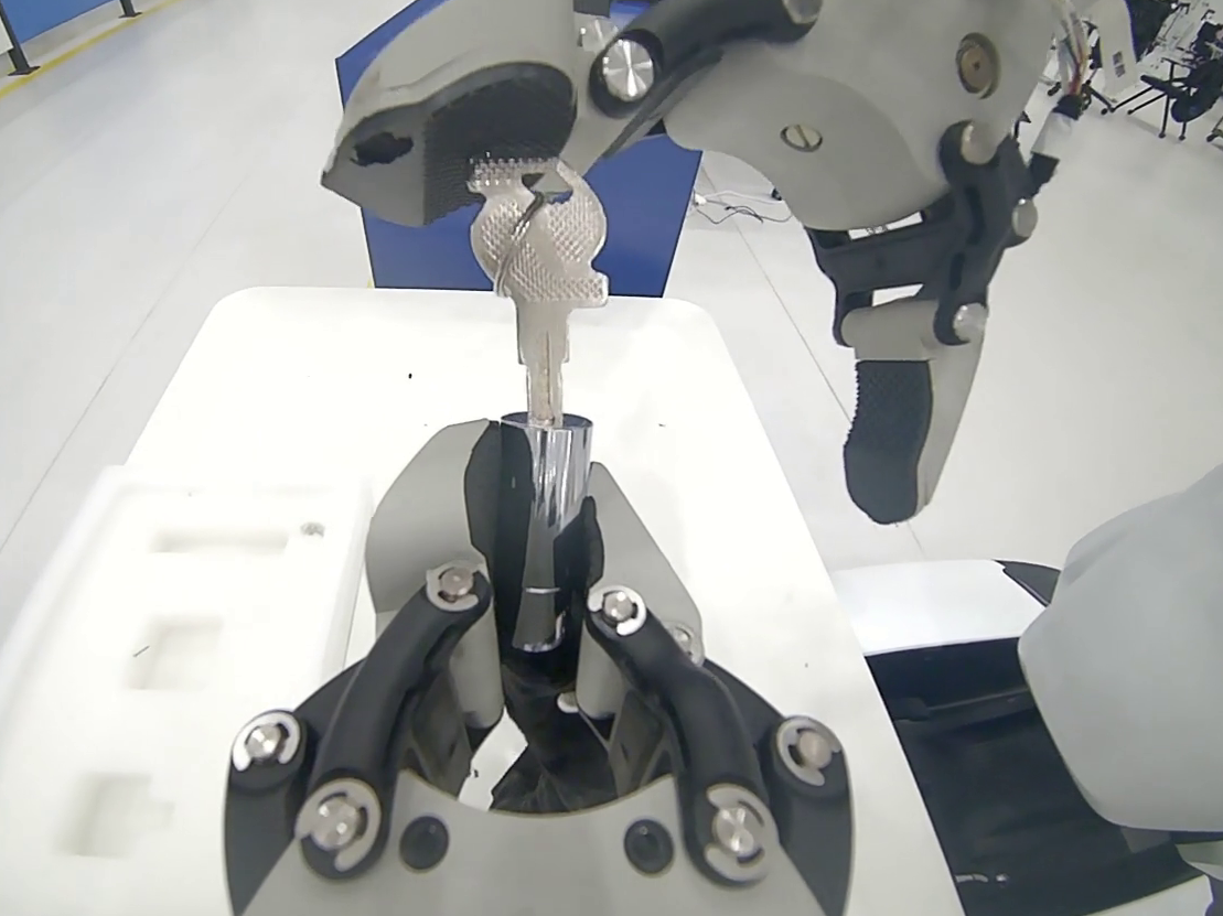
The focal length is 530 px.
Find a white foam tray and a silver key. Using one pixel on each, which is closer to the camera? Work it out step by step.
White foam tray: at (180, 611), depth: about 34.4 cm
Silver key: at (533, 244), depth: about 10.3 cm
Depths: 10.3 < 34.4
Closer: silver key
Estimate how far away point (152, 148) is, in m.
2.187
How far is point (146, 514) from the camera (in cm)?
38.7
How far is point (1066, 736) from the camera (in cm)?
33.2
